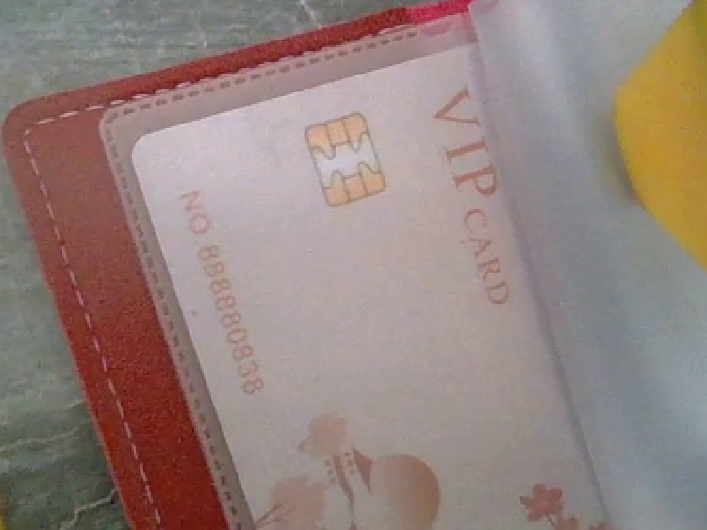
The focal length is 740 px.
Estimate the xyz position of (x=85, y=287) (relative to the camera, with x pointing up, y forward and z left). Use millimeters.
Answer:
(-3, 98, 36)

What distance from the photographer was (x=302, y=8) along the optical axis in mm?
107

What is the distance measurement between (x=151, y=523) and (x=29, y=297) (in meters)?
0.034

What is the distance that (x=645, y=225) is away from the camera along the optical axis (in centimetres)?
11.0

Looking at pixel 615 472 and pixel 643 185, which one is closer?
pixel 643 185

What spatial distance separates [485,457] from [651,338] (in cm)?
3.0

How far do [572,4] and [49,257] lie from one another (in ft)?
0.272

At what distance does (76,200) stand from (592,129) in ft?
0.242

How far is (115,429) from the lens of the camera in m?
0.100

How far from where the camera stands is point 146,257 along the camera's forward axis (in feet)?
0.327

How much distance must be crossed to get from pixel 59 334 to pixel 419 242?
0.051 meters

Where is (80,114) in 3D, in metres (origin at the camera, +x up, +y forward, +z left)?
(0.020, 0.099, 0.037)

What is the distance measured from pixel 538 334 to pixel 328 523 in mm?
40

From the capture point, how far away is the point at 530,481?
0.110 meters

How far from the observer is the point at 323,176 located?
0.336 ft

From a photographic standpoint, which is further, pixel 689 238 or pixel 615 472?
pixel 615 472

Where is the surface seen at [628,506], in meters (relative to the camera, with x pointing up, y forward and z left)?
(-0.036, 0.112, -0.041)

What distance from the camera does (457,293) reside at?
107 mm

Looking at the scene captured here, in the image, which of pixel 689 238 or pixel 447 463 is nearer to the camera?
pixel 689 238

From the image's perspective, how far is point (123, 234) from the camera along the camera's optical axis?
99 mm

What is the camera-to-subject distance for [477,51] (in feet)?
0.359
